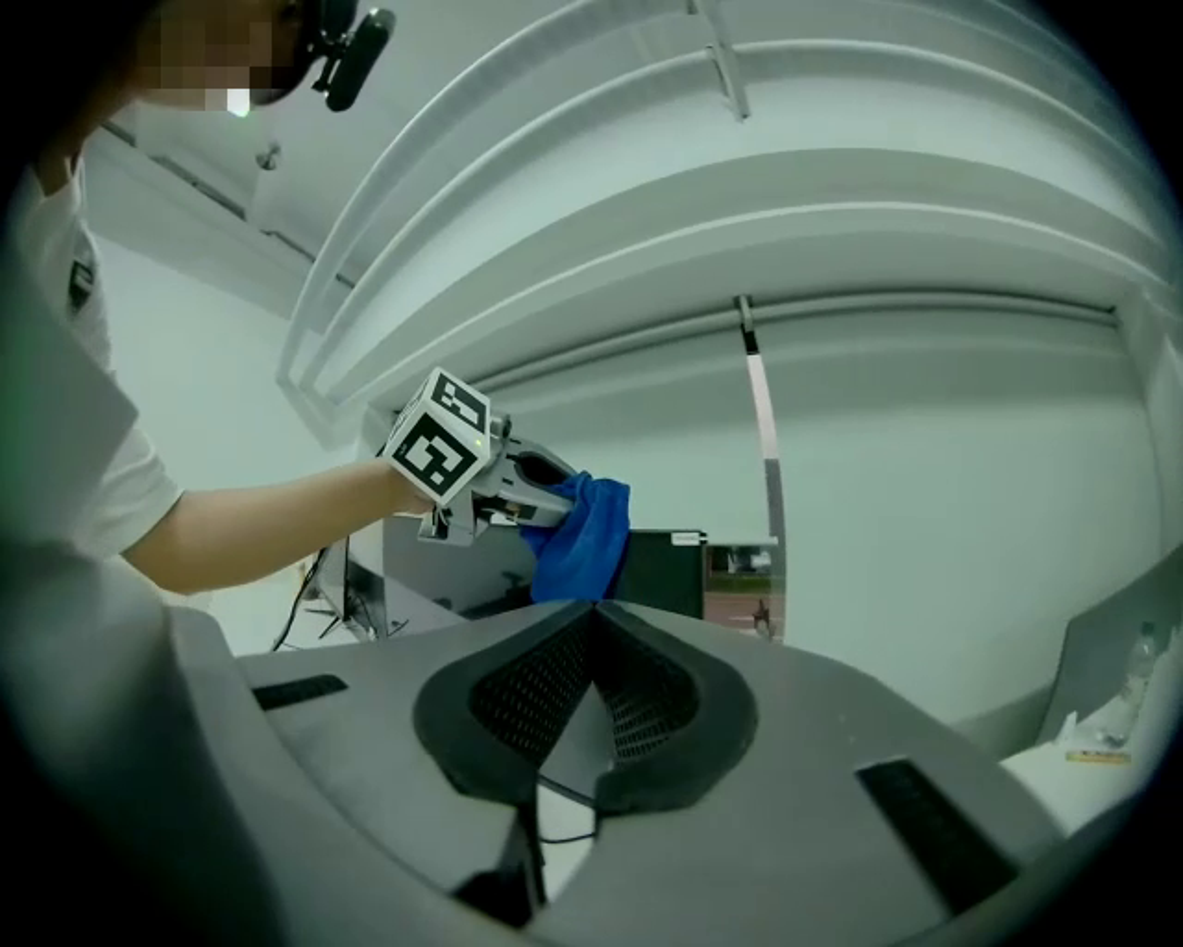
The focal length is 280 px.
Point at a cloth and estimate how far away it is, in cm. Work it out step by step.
Pixel: (583, 537)
Endpoints: (522, 537), (629, 537)
Apparent span = 629 - 522 = 107 px
Real span ≈ 10.8 cm
Depth = focal length × real span / apparent span = 280 × 10.8 / 107 = 28.3 cm
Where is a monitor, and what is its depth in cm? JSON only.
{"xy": [649, 572], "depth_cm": 24.4}
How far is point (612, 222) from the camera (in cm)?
64.5
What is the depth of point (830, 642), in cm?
43.7
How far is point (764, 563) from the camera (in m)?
0.556
